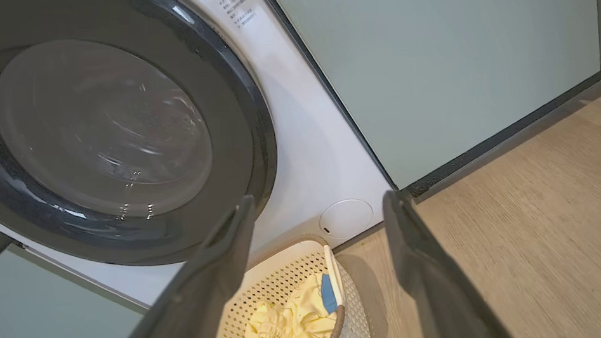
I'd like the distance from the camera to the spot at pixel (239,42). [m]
about 0.405 meters
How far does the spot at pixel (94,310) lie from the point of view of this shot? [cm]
about 70.7 centimeters
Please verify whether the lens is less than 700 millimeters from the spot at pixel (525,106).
yep
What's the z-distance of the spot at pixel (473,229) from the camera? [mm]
about 548 millimeters
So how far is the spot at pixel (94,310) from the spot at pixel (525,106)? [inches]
about 38.3 inches
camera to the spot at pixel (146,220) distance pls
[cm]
about 55.3 centimeters
